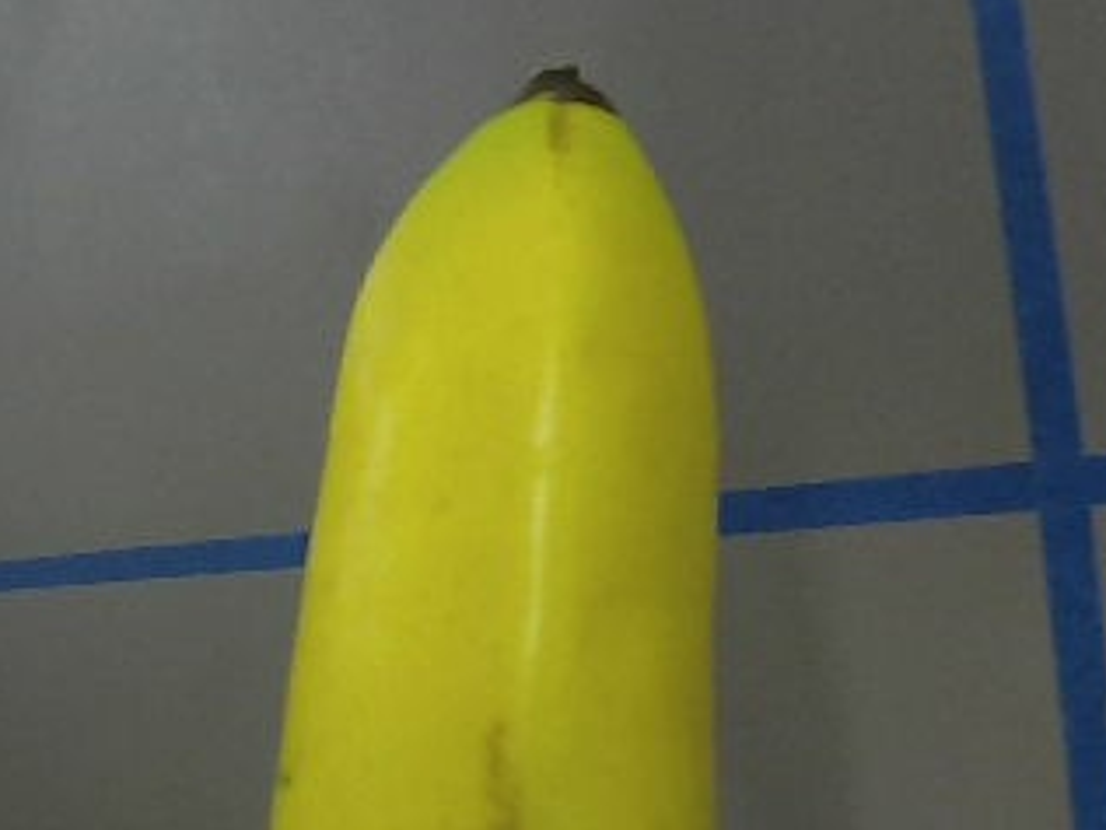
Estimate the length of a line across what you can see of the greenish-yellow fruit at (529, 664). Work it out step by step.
Physical span ≈ 4.1 cm
Edge pixels: (291, 671), (708, 660)
Span in the image = √((708 − 291)² + (671 − 660)²) = 417 px
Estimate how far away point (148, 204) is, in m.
0.507
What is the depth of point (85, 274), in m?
0.525
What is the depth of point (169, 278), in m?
0.498
